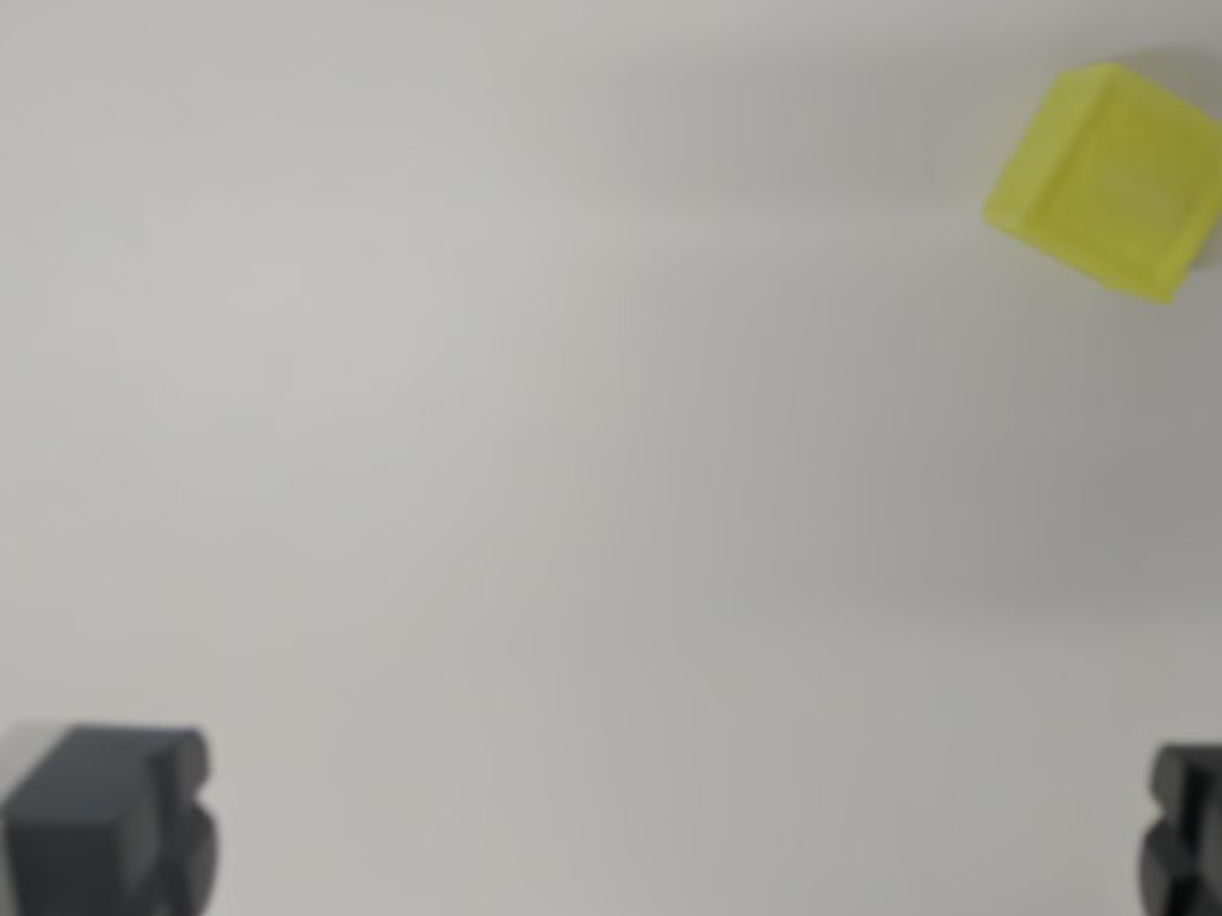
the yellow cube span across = 6.4cm
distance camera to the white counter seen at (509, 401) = 43.4cm
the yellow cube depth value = 36.1cm
